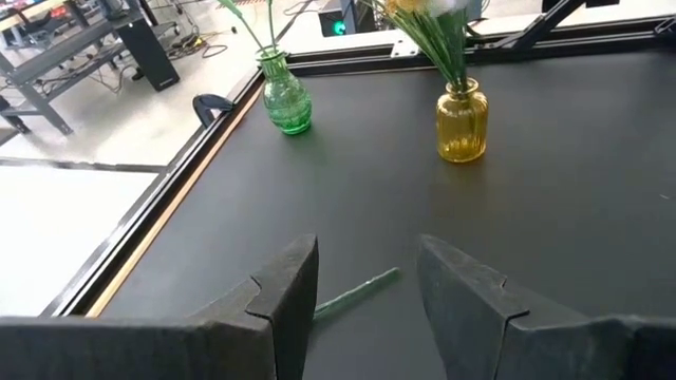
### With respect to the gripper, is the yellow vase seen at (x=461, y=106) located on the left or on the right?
right

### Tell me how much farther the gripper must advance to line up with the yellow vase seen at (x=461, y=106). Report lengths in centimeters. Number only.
32.0

